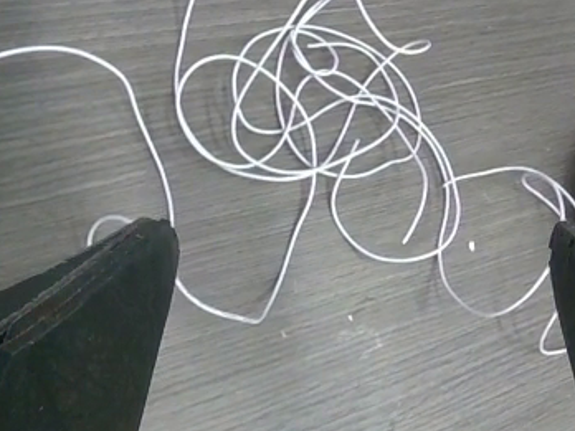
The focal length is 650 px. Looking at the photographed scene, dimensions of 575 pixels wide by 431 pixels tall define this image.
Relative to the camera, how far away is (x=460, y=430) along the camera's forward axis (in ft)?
1.090

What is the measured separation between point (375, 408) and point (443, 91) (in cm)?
17.3

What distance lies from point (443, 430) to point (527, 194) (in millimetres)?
138

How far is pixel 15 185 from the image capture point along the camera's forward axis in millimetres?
290

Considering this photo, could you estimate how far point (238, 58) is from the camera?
314 mm

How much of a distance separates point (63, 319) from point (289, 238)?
221 mm

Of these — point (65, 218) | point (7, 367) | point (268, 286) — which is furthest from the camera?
point (268, 286)

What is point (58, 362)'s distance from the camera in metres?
0.101

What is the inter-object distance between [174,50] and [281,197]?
8.7cm

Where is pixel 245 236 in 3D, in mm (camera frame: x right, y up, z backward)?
(-19, -10, -315)

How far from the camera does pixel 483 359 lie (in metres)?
0.341

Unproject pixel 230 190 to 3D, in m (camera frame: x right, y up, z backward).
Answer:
(-0.026, 0.012, -0.315)

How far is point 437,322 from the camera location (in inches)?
13.25

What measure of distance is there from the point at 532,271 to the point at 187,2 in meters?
0.235

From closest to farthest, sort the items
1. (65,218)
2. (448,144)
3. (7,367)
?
1. (7,367)
2. (65,218)
3. (448,144)

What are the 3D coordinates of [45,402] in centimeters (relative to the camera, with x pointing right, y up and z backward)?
(-3.3, -2.6, -9.8)

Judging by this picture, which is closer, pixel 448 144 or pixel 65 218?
pixel 65 218

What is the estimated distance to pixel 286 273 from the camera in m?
0.318

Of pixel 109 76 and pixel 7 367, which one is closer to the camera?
pixel 7 367

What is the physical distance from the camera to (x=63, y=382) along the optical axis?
0.339 ft

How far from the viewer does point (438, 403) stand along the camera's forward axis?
0.331 meters

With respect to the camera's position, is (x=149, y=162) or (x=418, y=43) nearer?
(x=149, y=162)

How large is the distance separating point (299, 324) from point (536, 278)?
0.141 metres
